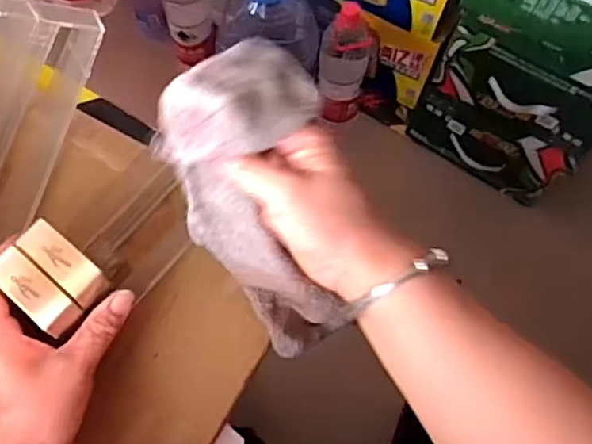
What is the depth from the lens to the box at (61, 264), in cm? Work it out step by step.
Edges: (27, 230), (99, 298)
Real size parallel to the image plane ≈ 6.5 cm
Size in the image = √((99 − 27)² + (298 − 230)²) = 99 px
Focal length ≈ 620 px
Distance = focal length × real size ÷ size in the image = 620 × 6.5 ÷ 99 = 40.7 cm
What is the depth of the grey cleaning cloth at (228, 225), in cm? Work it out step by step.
Edges: (212, 56), (323, 338)
Real size parallel to the image plane ≈ 20.3 cm
Size in the image = √((323 − 212)² + (338 − 56)²) = 303 px
Distance = focal length × real size ÷ size in the image = 620 × 20.3 ÷ 303 = 41.5 cm
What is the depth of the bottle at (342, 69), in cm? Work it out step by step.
Edges: (356, 3), (328, 120)
Real size parallel to the image plane ≈ 21.8 cm
Size in the image = √((356 − 328)² + (120 − 3)²) = 120 px
Distance = focal length × real size ÷ size in the image = 620 × 21.8 ÷ 120 = 112.6 cm
